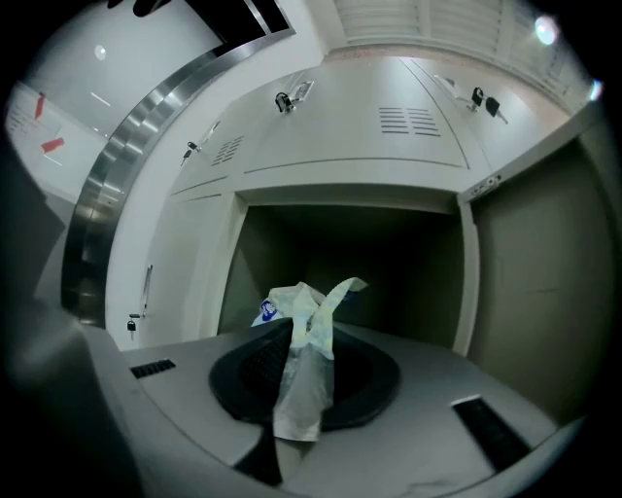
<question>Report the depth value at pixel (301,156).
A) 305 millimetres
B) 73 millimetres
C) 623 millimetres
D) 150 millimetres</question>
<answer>D) 150 millimetres</answer>
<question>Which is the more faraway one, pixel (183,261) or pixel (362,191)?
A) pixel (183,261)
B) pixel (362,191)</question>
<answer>A) pixel (183,261)</answer>
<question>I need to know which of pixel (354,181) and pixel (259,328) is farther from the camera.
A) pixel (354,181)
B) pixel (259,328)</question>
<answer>A) pixel (354,181)</answer>
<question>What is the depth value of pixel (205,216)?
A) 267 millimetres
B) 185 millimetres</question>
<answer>B) 185 millimetres</answer>
